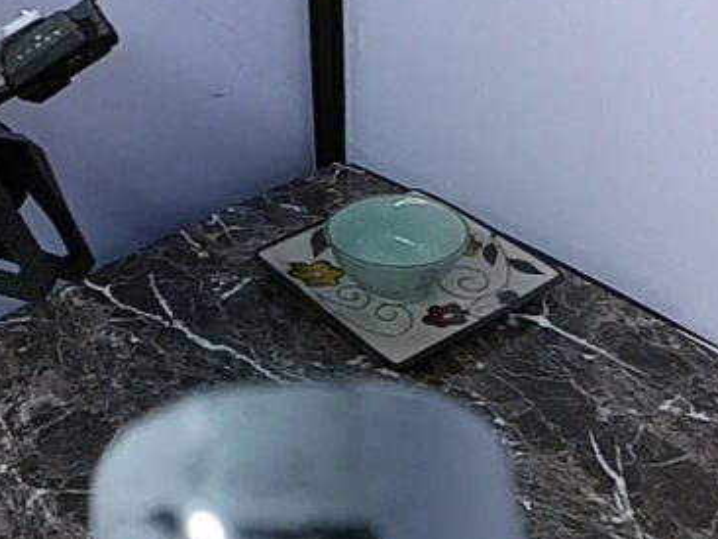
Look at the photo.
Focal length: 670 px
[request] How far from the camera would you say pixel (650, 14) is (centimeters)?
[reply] 50.5 centimeters
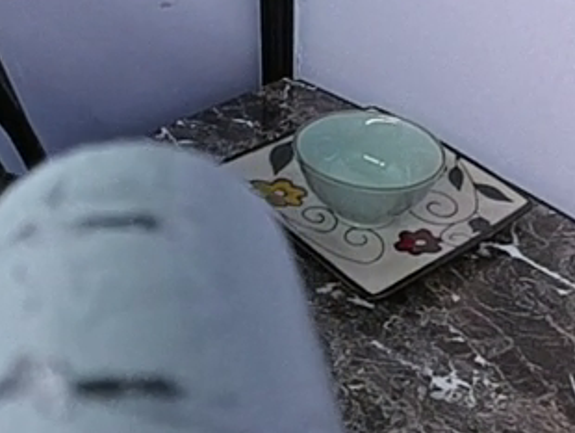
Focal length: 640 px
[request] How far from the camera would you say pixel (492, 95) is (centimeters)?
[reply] 60.7 centimeters
